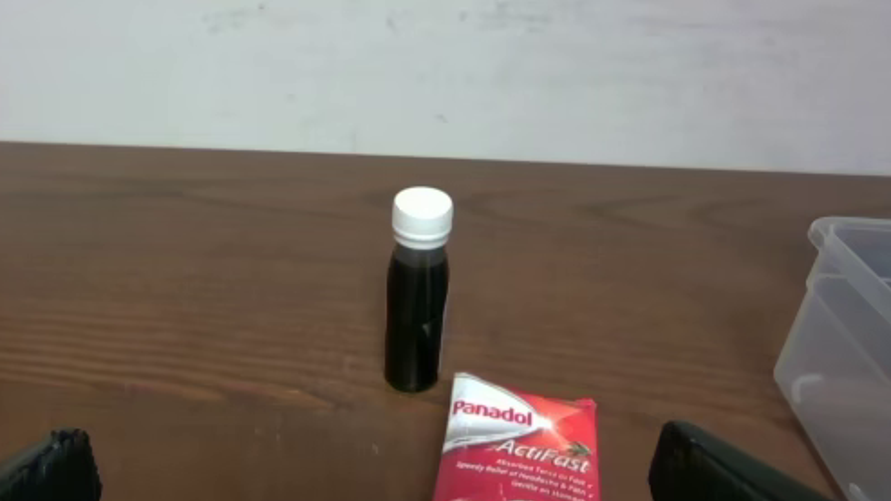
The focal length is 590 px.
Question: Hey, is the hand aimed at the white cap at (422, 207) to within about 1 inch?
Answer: no

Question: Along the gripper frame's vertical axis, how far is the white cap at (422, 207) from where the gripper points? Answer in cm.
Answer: You'd move 3.6 centimetres down.

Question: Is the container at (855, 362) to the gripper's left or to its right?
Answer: Right, that's it.

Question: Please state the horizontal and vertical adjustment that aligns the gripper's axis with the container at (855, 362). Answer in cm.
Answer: Go 23.6 centimetres right and 9.9 centimetres down.

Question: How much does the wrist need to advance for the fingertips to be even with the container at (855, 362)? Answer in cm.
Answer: Approximately 15.4 centimetres.

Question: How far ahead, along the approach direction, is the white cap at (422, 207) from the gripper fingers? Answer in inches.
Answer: It's 7.6 inches.

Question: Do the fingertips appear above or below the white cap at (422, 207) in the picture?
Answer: The fingertips appear below the white cap at (422, 207) in the picture.

